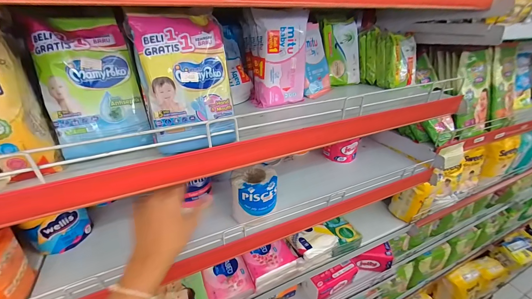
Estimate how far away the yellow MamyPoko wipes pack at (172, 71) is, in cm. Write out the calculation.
Endpoints: (168, 7), (197, 150)
Real size ≈ 20.5 cm
Apparent size = sqrt((197 - 168)^2 + (150 - 7)^2) = 146 px
Focal length ≈ 240 px
Distance from the camera = focal length * real size / apparent size = 240 * 20.5 / 146 = 33.7 cm
